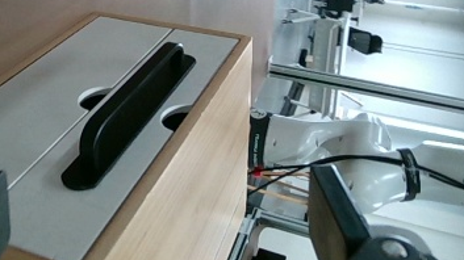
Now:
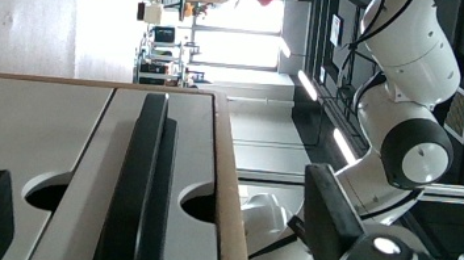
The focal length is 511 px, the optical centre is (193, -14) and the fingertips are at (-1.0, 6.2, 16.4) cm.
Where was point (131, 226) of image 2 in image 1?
[97, 125]
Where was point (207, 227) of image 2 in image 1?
[167, 133]
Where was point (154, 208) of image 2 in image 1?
[126, 117]
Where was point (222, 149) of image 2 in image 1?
[214, 83]
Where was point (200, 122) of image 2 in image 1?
[214, 61]
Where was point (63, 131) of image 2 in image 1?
[119, 60]
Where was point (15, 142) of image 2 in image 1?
[88, 65]
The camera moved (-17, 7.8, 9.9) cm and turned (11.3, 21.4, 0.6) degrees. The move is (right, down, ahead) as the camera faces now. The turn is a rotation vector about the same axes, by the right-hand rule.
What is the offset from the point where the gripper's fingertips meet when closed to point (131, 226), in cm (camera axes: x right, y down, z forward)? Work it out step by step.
In image 1: (97, 125)
Lens distortion: small
Without the rotation = (97, 125) rotated by (-11.3, -21.4, -0.6) degrees = (-145, 280)
Disparity in x = -145 − 131 = -276 px
Pixels from centre = -145 − 193 = -338 px
Depth = (focal length × move right − pixels from centre × move ahead) ÷ disparity = (511 × (-17) − (-338) × 9.9) ÷ (-276) = (-8687 − (-3346.2)) ÷ (-276) = -5340.8 ÷ (-276) = 19.4 cm
Right of the camera = (x − centre x) × depth ÷ focal length = (131 − 193) × 19.4 ÷ 511 = -2.4 cm
Down from the camera = (y − centre y) × depth ÷ focal length = (226 − (-14)) × 19.4 ÷ 511 = 9.1 cm
Offset = (right, down, depth) − fingertips = (-2.4, 9.1, 19.4) − (-1.0, 6.2, 16.4) = (-1.4, 2.9, 3.0) cm
Is that point where the fingertips would close? no
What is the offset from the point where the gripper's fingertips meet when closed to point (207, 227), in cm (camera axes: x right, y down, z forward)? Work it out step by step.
In image 1: (167, 133)
Lens distortion: small
Without the rotation = (167, 133) rotated by (-11.3, -21.4, -0.6) degrees = (-48, 275)
Disparity in x = -48 − 207 = -255 px
Pixels from centre = -48 − 193 = -241 px
Depth = (focal length × move right − pixels from centre × move ahead) ÷ disparity = (511 × (-17) − (-241) × 9.9) ÷ (-255) = (-8687 − (-2385.9)) ÷ (-255) = -6301.1 ÷ (-255) = 24.7 cm
Right of the camera ≈ 0.7 cm
Down from the camera ≈ 11.8 cm
Offset = (right, down, depth) − fingertips = (0.7, 11.8, 24.7) − (-1.0, 6.2, 16.4) = (1.7, 5.6, 8.3) cm
Is that point where the fingertips would close? no
